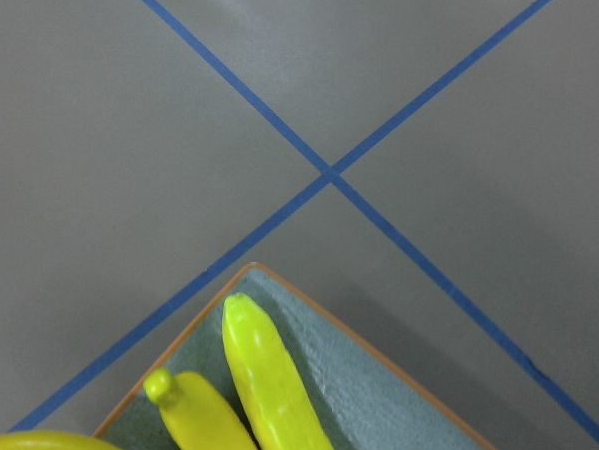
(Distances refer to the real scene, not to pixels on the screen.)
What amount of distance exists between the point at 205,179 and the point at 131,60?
143mm

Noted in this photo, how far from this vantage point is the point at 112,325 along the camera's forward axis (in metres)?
0.352

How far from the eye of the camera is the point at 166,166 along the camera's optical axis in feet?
1.309

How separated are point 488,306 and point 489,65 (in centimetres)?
23.8

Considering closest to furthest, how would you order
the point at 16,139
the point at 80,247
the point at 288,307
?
the point at 288,307 → the point at 80,247 → the point at 16,139

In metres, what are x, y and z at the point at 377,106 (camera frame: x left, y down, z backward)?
(-0.072, -0.110, -0.430)

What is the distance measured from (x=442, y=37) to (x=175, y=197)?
1.001ft

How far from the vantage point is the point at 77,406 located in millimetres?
333

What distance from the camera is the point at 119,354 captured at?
346 mm

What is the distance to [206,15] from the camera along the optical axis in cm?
45.3

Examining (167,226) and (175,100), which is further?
(175,100)

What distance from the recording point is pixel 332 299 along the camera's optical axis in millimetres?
368

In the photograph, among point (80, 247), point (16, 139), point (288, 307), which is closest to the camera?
point (288, 307)

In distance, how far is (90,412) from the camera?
1.091 feet

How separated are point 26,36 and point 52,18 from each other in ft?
0.099

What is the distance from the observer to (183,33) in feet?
1.463

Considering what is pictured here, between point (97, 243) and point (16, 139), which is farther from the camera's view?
point (16, 139)

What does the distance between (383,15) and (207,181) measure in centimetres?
25.0

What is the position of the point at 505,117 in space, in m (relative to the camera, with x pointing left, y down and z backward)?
(-0.193, -0.101, -0.437)

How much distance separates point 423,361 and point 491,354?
0.184 ft

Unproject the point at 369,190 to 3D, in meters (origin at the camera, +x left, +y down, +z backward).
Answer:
(-0.061, -0.030, -0.404)

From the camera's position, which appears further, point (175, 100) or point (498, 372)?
point (175, 100)

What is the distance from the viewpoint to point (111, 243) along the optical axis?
1.226ft
